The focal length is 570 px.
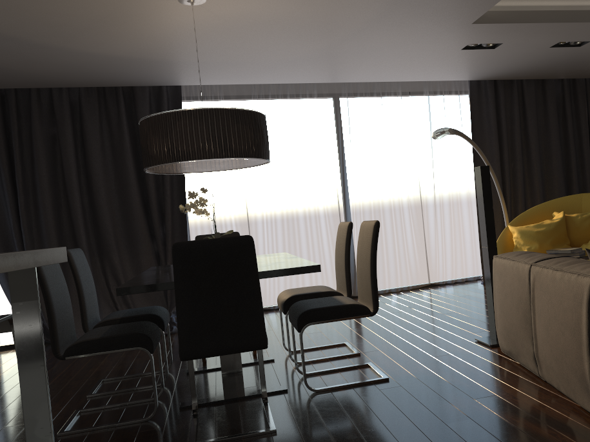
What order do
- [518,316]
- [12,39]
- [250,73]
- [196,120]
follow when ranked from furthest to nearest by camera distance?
1. [250,73]
2. [12,39]
3. [196,120]
4. [518,316]

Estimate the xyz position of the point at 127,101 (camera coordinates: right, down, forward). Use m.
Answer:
(-1.73, -1.25, 6.17)

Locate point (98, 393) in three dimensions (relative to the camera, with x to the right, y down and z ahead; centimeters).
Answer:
(-127, 112, 384)

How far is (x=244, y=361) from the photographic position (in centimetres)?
424

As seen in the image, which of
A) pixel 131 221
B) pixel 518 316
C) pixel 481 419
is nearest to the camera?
pixel 481 419

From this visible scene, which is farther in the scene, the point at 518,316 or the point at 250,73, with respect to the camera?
the point at 250,73

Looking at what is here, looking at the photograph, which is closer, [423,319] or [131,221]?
[423,319]

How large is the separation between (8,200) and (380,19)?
3967 mm

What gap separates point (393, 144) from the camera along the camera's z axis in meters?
6.96

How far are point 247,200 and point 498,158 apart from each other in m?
3.13

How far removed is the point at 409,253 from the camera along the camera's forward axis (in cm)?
702

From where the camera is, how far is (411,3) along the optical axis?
4.06 m

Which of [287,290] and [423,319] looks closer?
[287,290]

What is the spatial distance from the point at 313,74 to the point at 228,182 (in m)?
1.57

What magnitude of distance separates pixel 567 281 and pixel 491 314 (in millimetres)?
1530

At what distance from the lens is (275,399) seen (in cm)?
328

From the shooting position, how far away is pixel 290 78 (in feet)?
19.7

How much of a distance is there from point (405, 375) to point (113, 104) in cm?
425

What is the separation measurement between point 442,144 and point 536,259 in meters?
4.33

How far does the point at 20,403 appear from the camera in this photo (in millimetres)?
3900

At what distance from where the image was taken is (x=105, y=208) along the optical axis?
6014mm

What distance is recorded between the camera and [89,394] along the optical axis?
383 centimetres

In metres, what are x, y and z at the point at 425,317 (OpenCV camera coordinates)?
(1.21, 0.89, 5.16)
